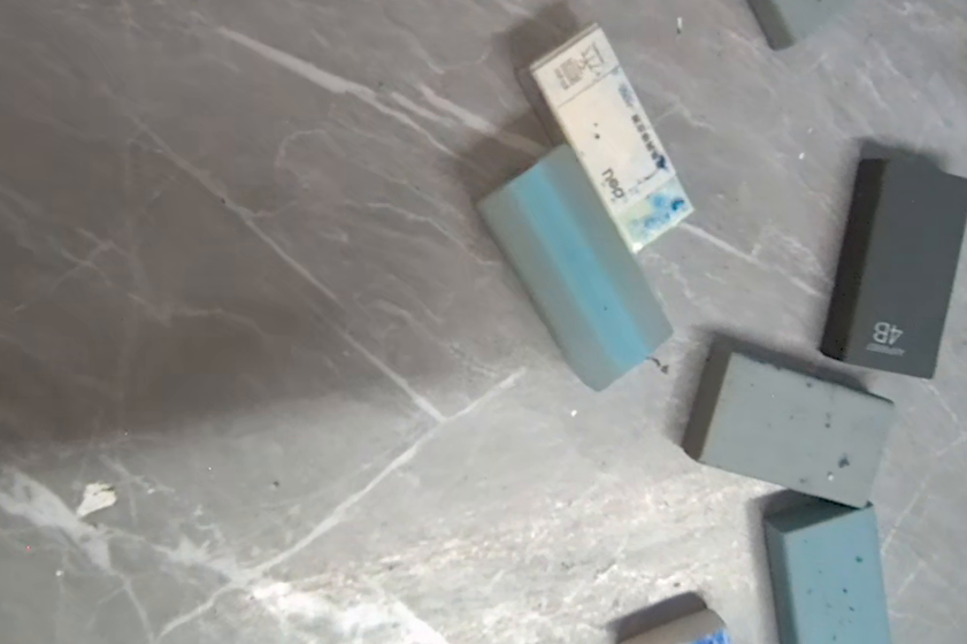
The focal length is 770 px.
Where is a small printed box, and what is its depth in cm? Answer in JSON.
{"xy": [580, 77], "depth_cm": 15.5}
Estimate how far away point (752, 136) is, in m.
0.176
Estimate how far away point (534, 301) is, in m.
0.164
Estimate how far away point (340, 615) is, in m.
0.168
